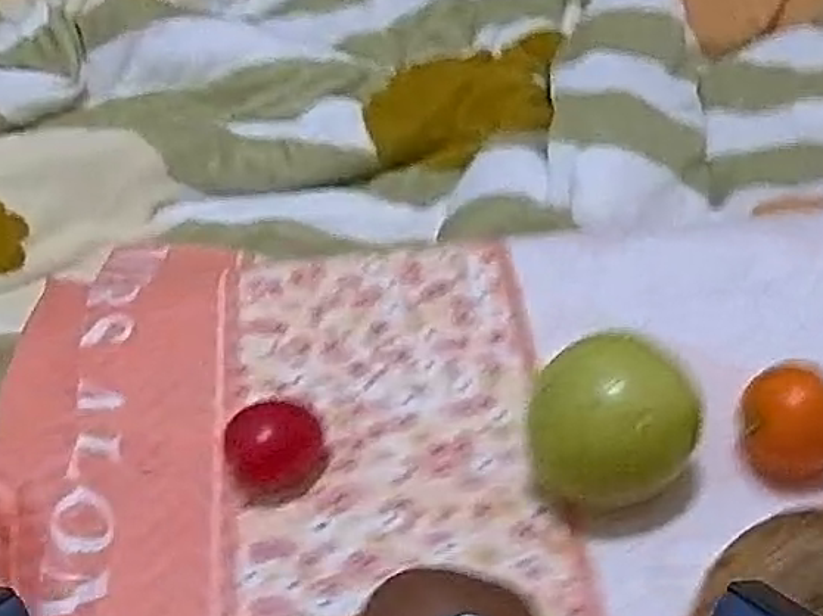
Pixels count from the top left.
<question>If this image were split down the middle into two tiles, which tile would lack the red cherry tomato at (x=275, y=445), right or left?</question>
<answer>right</answer>
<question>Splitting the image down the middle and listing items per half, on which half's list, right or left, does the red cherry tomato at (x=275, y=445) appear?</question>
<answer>left</answer>
